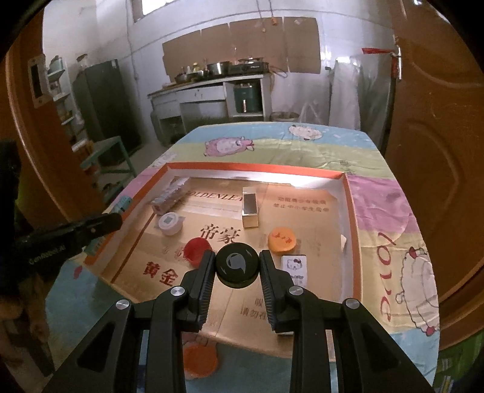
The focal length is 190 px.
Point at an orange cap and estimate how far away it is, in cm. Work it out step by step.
Location: (281, 238)
Opposite edges: (267, 243), (296, 237)
Size in pixels = sqrt((296 - 267)^2 + (243 - 237)^2) = 30 px
Real size ≈ 3.0 cm
Distance from the camera = focal length * real size / size in pixels = 190 * 3.0 / 30 = 19.0 cm
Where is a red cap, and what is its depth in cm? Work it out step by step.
Location: (197, 249)
Opposite edges: (187, 261), (206, 239)
Size in pixels = sqrt((206 - 187)^2 + (261 - 239)^2) = 29 px
Real size ≈ 3.1 cm
Distance from the camera = focal length * real size / size in pixels = 190 * 3.1 / 29 = 20.3 cm
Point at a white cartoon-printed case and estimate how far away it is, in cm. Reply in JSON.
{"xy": [295, 268], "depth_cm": 16.0}
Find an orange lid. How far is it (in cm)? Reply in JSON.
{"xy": [199, 361], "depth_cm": 11.2}
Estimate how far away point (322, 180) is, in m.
0.24
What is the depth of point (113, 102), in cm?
182.5
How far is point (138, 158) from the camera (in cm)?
214.3
